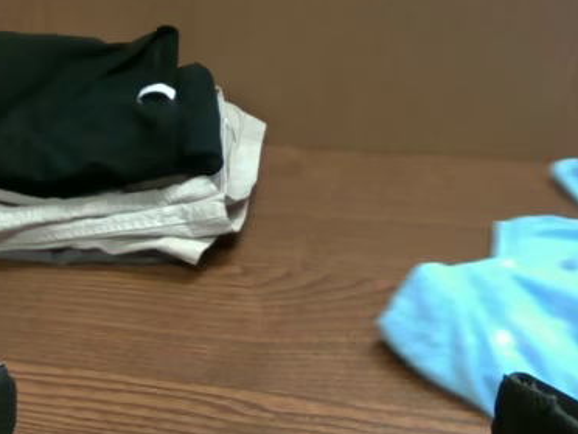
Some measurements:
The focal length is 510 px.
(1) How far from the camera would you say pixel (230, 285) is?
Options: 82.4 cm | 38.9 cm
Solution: 38.9 cm
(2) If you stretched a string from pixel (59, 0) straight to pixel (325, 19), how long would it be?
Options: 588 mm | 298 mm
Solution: 298 mm
